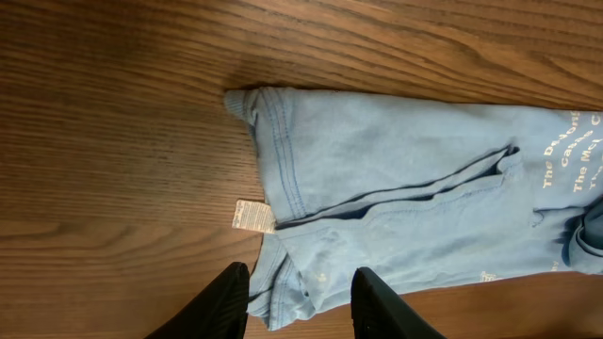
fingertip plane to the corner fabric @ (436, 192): 12.9 cm.
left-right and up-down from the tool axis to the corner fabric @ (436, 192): Right 10.2 cm, down 4.4 cm.
